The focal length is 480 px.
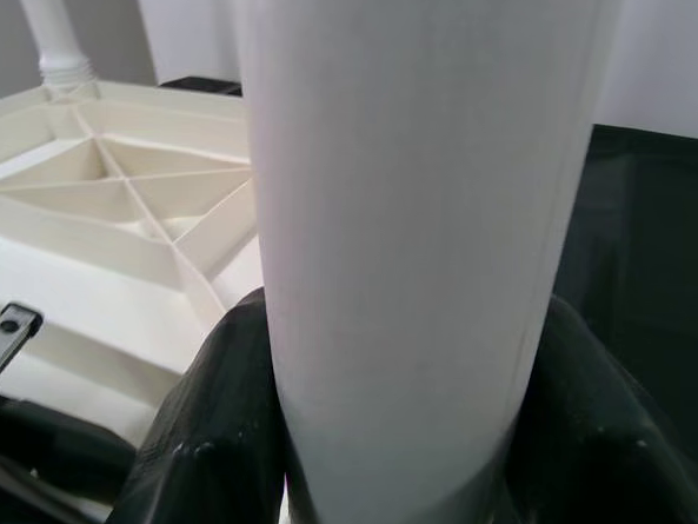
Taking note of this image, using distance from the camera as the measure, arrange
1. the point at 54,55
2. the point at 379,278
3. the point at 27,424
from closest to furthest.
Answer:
the point at 379,278
the point at 27,424
the point at 54,55

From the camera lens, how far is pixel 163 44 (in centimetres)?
68.1

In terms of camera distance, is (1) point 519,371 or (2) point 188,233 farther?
(2) point 188,233

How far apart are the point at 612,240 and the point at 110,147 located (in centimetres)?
45.6

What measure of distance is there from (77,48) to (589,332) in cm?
58.5

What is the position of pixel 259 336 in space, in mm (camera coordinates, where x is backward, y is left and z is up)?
(-68, 13, -10)

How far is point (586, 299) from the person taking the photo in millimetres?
326

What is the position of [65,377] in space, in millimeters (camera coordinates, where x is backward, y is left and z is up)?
(-240, 145, -59)

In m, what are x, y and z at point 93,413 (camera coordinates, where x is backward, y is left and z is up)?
(-0.222, 0.120, -0.071)

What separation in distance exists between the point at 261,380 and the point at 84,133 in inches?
20.24

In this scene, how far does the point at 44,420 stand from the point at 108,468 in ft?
0.097

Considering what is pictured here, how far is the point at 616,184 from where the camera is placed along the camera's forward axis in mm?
461

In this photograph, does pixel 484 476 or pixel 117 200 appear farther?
pixel 117 200

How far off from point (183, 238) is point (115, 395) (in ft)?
0.381

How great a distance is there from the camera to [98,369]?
24.1cm

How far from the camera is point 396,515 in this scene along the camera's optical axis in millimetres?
64

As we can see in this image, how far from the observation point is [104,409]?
0.225m

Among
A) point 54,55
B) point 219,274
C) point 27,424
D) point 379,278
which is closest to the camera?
point 379,278

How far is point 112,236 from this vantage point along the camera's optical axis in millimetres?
315

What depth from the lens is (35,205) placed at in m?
0.352

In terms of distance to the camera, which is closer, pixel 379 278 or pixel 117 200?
pixel 379 278

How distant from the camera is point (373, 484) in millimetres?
62

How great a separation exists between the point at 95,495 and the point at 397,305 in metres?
0.182
